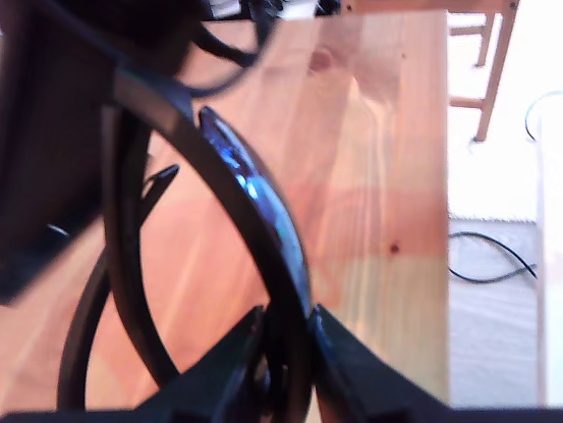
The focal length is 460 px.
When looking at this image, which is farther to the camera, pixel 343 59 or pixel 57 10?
pixel 343 59

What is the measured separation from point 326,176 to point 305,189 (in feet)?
0.066

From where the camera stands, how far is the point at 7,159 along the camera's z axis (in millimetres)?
116

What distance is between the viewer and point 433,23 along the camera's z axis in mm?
484

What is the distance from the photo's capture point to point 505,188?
1.473m

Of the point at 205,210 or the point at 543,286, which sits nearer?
the point at 543,286

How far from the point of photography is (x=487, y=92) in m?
1.499

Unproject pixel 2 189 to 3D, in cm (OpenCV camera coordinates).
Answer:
(-7.0, -0.6, 11.5)

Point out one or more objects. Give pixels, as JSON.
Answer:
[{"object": "lens", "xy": [256, 188]}]

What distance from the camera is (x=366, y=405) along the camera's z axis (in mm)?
80

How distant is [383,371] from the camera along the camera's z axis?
93 mm

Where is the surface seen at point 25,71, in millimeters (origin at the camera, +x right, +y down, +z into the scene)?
(-67, -36, 120)

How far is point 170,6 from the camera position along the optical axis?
0.418ft

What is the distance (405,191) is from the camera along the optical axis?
34.6 centimetres

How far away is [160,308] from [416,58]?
1.085ft

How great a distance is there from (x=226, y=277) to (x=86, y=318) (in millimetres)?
188

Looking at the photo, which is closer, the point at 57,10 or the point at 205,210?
the point at 57,10

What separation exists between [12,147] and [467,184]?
1.549 metres
